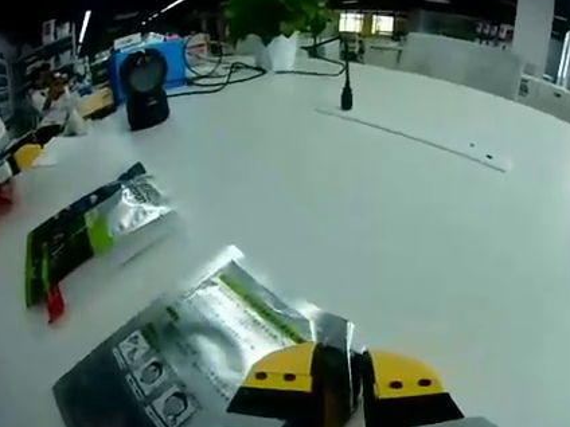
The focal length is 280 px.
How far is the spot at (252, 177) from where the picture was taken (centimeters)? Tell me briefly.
Along the camera's viewing axis, the spot at (252, 177) is 26.9 centimeters out.
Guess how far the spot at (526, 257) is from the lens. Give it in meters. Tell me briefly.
From the viewpoint of this photo, the spot at (526, 257) is 0.150 meters away.
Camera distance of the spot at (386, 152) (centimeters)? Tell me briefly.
The camera is separated from the spot at (386, 152) by 29.2 centimeters.
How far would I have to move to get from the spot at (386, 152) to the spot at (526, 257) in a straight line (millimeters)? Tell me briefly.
Between the spot at (386, 152) and the spot at (526, 257), the distance is 185 millimeters.
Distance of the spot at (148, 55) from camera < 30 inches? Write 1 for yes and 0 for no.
1
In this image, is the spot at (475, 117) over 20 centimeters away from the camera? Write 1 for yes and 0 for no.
1
